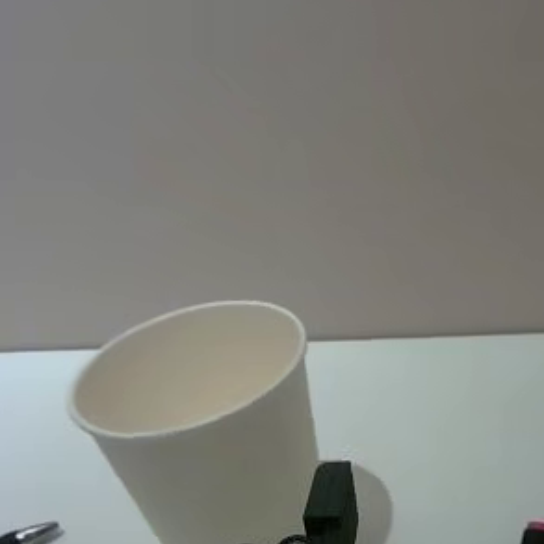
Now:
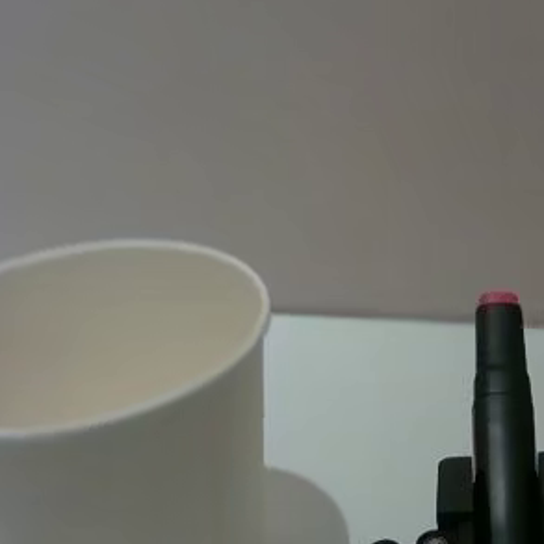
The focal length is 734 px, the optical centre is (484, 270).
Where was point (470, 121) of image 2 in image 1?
[467, 177]
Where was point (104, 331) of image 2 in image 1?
[202, 366]
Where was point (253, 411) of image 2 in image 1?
[302, 413]
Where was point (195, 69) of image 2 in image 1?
[254, 160]
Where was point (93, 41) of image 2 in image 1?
[178, 148]
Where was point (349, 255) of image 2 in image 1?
[387, 289]
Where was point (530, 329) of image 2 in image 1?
[540, 337]
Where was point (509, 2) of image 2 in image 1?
[483, 84]
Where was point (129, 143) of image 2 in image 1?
[211, 220]
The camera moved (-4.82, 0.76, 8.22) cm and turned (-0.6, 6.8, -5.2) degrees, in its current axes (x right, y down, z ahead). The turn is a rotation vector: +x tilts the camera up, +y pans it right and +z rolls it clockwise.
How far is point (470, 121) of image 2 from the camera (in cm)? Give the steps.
Same point in image 1: (467, 177)
Lens distortion: small
With the camera's turn undone = (467, 177) rotated by (0.6, -6.8, 5.2) degrees = (388, 163)
Disparity in x = 388 − 470 = -82 px
Pixels from centre = 388 − 484 = -96 px
Depth = (focal length × move right − pixels from centre × move ahead) ÷ disparity = (734 × (-4.82) − (-96) × 8.22) ÷ (-82) = (-3537.88 − (-789.12)) ÷ (-82) = -2748.76 ÷ (-82) = 33.5 cm
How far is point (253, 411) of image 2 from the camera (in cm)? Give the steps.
Same point in image 1: (302, 413)
Lens distortion: small
With the camera's turn undone = (302, 413) rotated by (0.6, -6.8, 5.2) degrees = (194, 389)
Disparity in x = 194 − 253 = -59 px
Pixels from centre = 194 − 484 = -290 px
Depth = (focal length × move right − pixels from centre × move ahead) ÷ disparity = (734 × (-4.82) − (-290) × 8.22) ÷ (-59) = (-3537.88 − (-2383.8)) ÷ (-59) = -1154.08 ÷ (-59) = 19.6 cm
